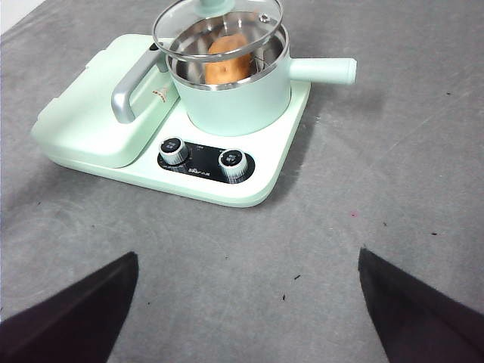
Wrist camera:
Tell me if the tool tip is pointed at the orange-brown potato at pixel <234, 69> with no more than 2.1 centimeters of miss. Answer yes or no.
No.

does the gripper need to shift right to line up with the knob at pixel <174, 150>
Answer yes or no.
No.

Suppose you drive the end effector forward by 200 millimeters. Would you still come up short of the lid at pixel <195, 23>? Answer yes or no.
Yes.

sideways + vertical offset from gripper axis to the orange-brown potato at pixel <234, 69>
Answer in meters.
left by 0.017, up by 0.047

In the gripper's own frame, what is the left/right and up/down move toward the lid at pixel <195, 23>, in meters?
left by 0.065, up by 0.100

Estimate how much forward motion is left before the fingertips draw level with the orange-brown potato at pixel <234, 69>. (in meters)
0.338

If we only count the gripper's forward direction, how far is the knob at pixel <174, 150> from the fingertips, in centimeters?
30.9

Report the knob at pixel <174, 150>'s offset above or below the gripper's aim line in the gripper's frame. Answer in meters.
down by 0.048

